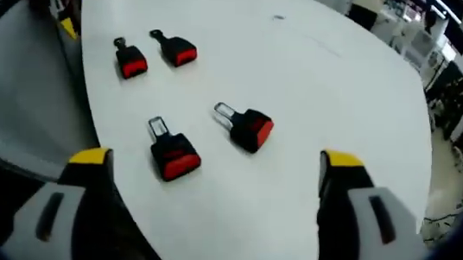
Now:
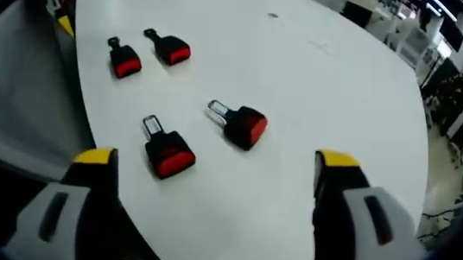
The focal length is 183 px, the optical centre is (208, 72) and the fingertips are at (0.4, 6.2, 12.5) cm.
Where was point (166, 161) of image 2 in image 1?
[171, 163]
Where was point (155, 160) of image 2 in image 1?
[161, 162]
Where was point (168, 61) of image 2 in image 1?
[174, 62]
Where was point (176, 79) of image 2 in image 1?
[182, 80]
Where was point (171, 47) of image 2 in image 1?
[177, 49]
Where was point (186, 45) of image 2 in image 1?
[192, 46]
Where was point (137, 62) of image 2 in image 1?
[144, 63]
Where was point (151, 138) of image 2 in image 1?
[157, 140]
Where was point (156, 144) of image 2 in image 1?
[162, 146]
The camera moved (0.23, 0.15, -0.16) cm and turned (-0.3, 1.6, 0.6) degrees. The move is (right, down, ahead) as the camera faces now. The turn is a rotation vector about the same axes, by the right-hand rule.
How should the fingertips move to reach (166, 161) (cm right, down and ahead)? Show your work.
In image 1: (171, 163)
Lens distortion: too large to triangulate
Estimated depth ≈ 18.1 cm
Right of the camera ≈ -4.6 cm
Down from the camera ≈ 9.8 cm
Offset = (right, down, depth) − fingertips = (-4.6, 9.8, 18.1) − (0.4, 6.2, 12.5) = (-5.0, 3.6, 5.6) cm
Is that point where the fingertips would close? no
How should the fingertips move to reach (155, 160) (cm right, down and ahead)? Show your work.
In image 1: (161, 162)
Lens distortion: too large to triangulate
Estimated depth ≈ 18.1 cm
Right of the camera ≈ -5.8 cm
Down from the camera ≈ 9.7 cm
Offset = (right, down, depth) − fingertips = (-5.8, 9.7, 18.1) − (0.4, 6.2, 12.5) = (-6.2, 3.5, 5.6) cm
Is that point where the fingertips would close? no
